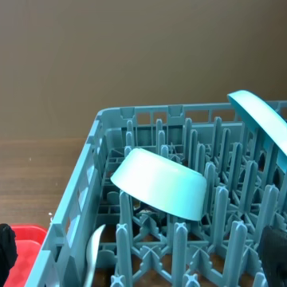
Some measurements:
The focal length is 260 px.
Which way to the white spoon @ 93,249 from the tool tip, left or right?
Left
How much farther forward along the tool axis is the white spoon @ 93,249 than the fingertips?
5.1in
